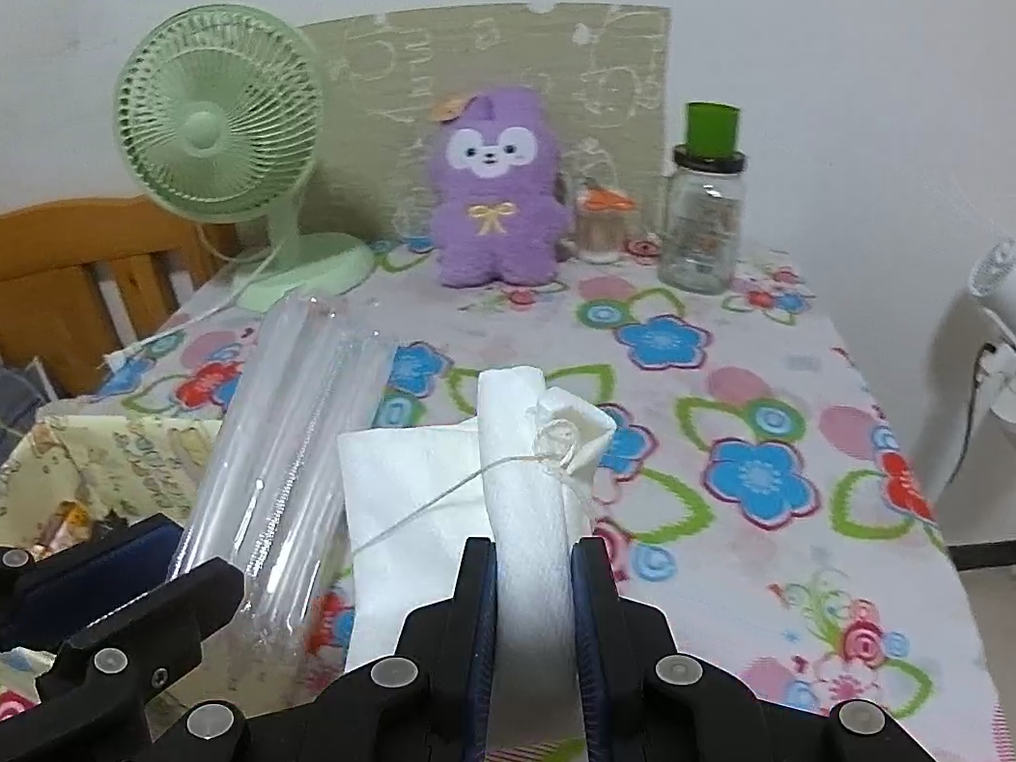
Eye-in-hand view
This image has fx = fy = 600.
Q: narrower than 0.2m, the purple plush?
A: Yes
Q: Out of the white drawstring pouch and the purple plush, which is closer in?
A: The white drawstring pouch
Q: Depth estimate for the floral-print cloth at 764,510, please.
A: 0.353m
